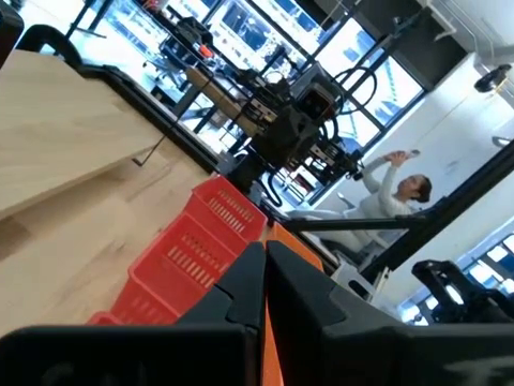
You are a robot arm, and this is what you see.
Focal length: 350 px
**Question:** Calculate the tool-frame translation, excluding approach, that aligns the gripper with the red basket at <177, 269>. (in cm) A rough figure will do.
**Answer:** The sideways and vertical offset from the gripper's axis to the red basket at <177, 269> is 7 cm left and 16 cm down.

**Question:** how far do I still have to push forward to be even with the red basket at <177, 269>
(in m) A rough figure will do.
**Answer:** Along the gripper's pointing direction, the red basket at <177, 269> lies ahead of the fingertips by 0.26 m.

